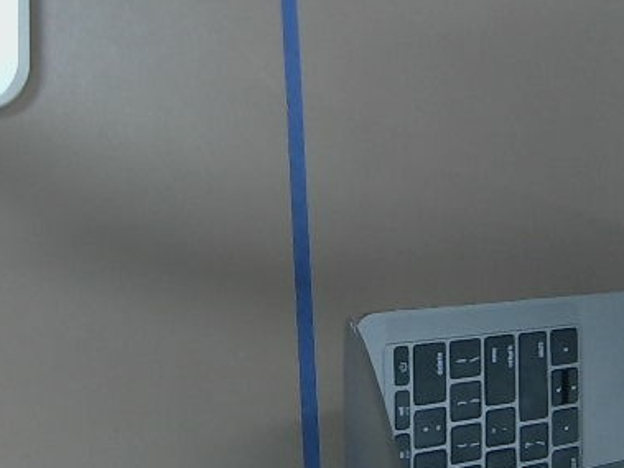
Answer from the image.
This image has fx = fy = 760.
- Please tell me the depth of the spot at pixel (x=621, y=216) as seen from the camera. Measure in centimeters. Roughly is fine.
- roughly 44 centimetres
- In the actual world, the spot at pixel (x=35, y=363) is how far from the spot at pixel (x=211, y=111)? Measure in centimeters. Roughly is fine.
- roughly 19 centimetres
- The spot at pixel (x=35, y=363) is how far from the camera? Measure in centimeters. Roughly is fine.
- roughly 49 centimetres
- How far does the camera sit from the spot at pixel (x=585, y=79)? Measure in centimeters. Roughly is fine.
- roughly 44 centimetres
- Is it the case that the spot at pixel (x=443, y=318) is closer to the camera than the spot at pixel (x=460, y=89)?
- yes
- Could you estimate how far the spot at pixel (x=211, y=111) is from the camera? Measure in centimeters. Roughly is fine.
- roughly 48 centimetres
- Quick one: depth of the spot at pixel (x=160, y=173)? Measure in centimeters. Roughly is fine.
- roughly 48 centimetres
